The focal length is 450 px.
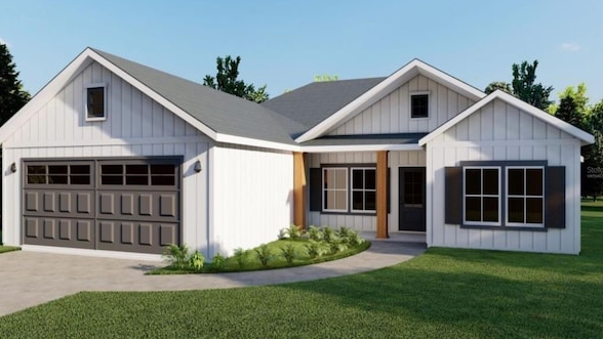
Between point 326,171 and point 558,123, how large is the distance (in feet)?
24.7

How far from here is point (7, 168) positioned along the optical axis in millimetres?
12898

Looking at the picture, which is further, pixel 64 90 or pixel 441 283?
pixel 64 90

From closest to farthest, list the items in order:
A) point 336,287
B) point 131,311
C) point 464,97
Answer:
1. point 131,311
2. point 336,287
3. point 464,97

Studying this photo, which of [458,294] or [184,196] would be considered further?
[184,196]

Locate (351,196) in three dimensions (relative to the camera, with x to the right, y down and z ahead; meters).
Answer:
(1.76, 0.95, 15.88)

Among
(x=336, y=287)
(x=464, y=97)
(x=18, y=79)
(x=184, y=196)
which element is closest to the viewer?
(x=336, y=287)

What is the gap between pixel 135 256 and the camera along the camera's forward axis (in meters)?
11.3

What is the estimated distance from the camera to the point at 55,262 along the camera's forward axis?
425 inches

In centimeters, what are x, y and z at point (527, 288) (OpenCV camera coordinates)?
(398, 210, 793)

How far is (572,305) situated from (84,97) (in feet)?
39.1

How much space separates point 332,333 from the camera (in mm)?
5610

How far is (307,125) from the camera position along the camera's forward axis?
61.9 ft

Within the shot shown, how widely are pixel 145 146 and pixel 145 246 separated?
2.53m

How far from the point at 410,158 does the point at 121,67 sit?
947 centimetres

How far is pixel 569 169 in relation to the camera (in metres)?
11.2

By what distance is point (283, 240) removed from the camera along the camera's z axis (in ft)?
45.9

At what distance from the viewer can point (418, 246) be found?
12810 mm

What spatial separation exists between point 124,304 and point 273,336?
281 cm

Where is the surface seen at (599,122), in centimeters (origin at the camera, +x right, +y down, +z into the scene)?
(2630, -416, 3999)

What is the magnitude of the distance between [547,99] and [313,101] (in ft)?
80.2

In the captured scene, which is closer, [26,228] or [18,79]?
[26,228]

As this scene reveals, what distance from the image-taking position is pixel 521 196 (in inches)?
461
